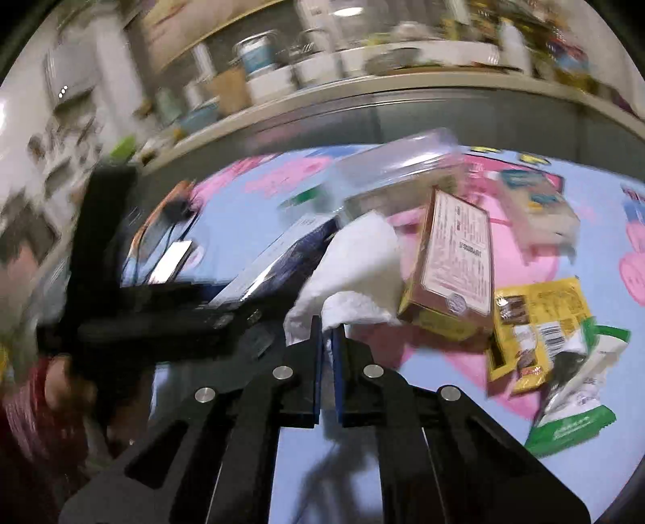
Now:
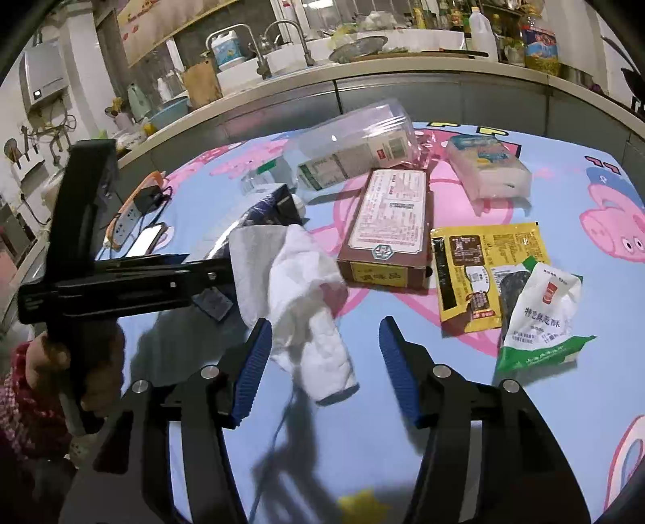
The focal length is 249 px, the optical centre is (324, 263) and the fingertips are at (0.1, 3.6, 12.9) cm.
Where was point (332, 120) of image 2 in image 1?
[378, 146]
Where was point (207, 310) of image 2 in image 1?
[246, 348]
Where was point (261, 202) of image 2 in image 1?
[308, 235]
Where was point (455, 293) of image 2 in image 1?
[504, 351]
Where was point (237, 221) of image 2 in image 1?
[283, 254]
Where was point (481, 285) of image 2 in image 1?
[528, 344]
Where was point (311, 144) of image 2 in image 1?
[360, 175]
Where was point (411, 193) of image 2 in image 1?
[477, 236]
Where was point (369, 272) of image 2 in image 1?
[434, 321]
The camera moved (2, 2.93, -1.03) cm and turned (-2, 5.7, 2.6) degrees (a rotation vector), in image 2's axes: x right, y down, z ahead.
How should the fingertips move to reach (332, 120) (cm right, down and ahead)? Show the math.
In image 1: (378, 146)
Lens distortion: too large to triangulate
Estimated depth ≈ 23.1 cm
Right of the camera ≈ 0.8 cm
Down from the camera ≈ -15.1 cm
Offset = (right, down, depth) - fingertips = (0.8, -15.1, 23.1) - (0.1, 3.6, 12.9) = (0.7, -18.7, 10.2) cm
Between the fingers? no
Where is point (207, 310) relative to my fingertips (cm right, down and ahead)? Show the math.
In image 1: (246, 348)
Lens distortion: too large to triangulate
Estimated depth ≈ 17.1 cm
Right of the camera ≈ -8.9 cm
Down from the camera ≈ 3.6 cm
Offset = (right, down, depth) - fingertips = (-8.9, 3.6, 17.1) - (0.1, 3.6, 12.9) = (-9.0, 0.0, 4.2) cm
Between the fingers? no
